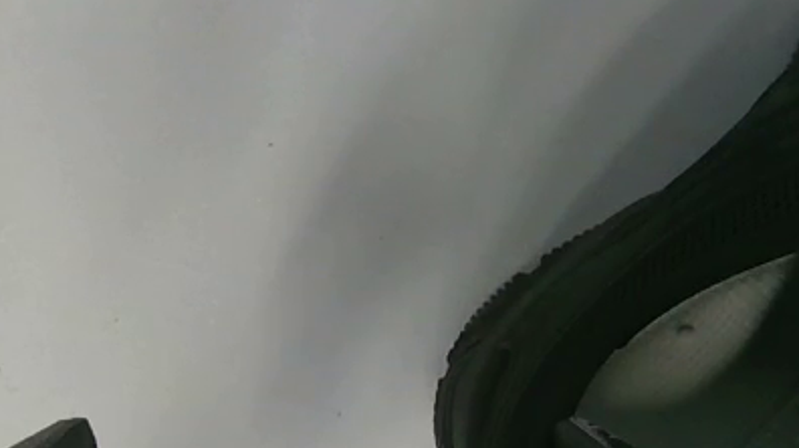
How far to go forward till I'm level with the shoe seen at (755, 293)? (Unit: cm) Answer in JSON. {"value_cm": 6.2}
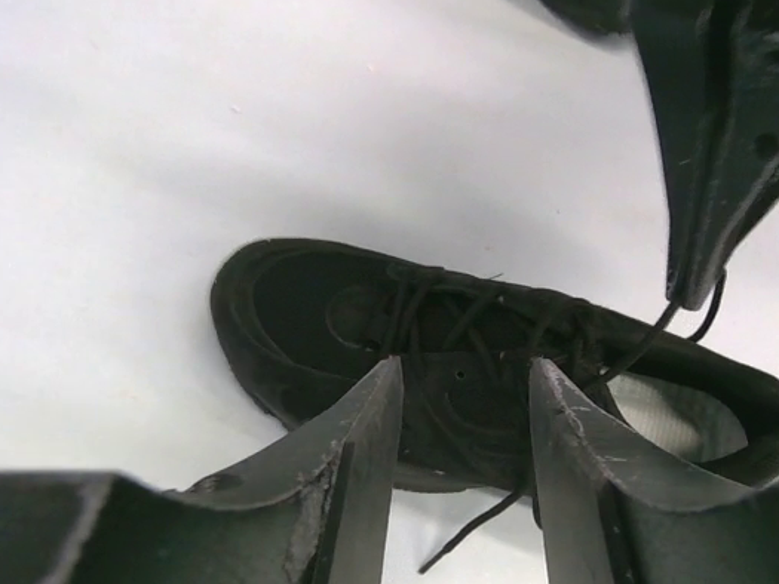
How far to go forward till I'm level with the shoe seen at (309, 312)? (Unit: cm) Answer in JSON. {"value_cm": 8.0}
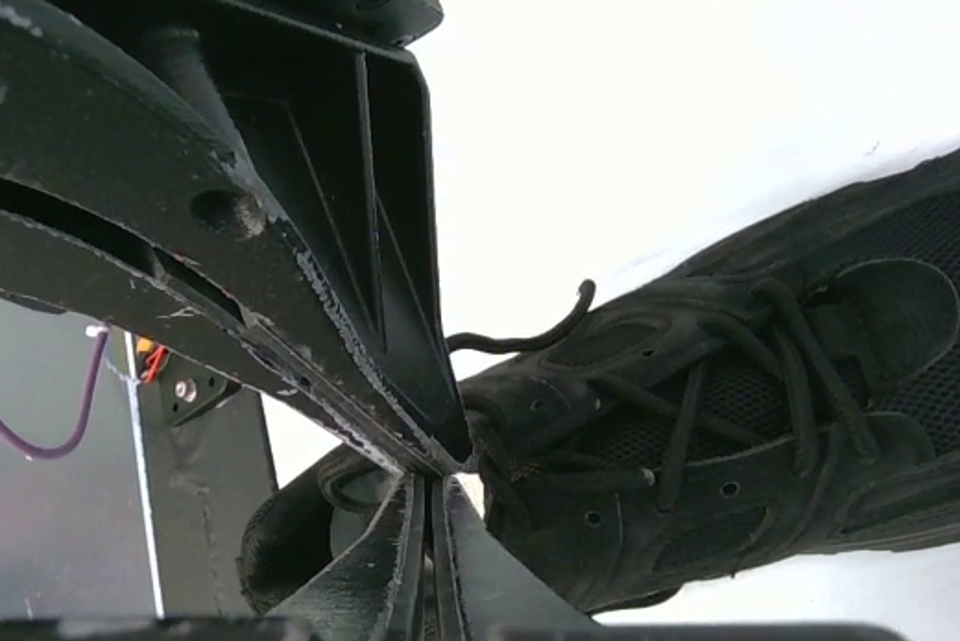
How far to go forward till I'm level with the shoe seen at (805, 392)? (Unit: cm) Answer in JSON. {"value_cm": 2.1}
